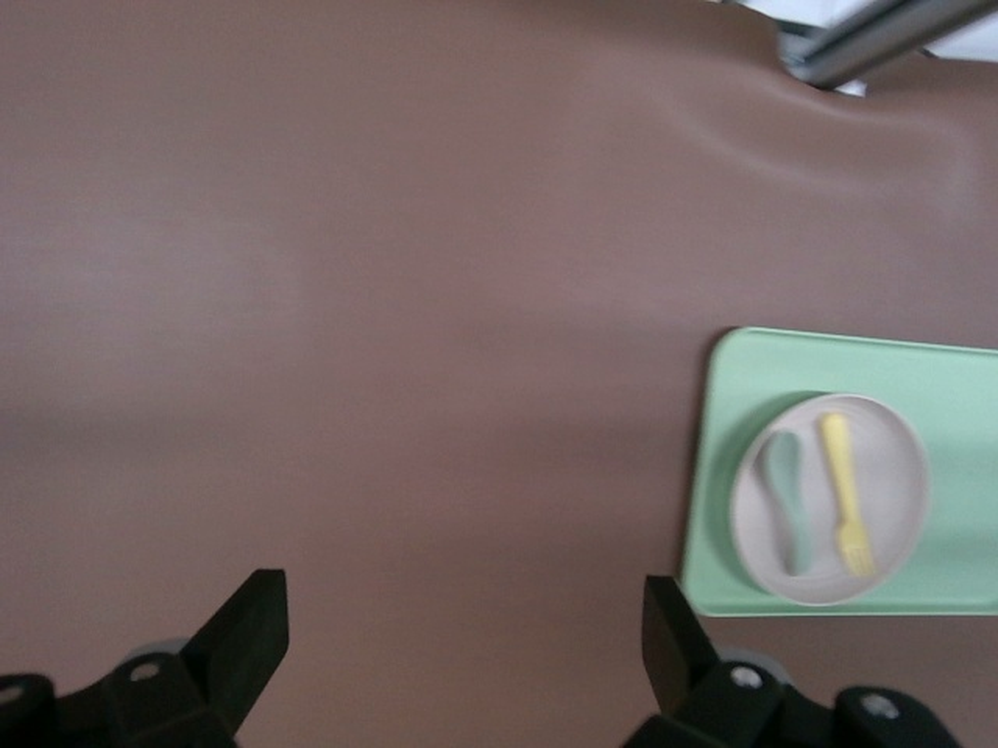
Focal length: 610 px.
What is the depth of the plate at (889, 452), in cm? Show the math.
Real size ~ 19.5 cm
Opposite edges: (830, 395), (830, 603)
Size in the image = 603 - 395 = 208 px
Depth = focal length * real size / size in the image = 610 * 19.5 / 208 = 57.2 cm
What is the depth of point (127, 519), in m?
0.46
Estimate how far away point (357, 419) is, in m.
0.48
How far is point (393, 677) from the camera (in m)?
0.51
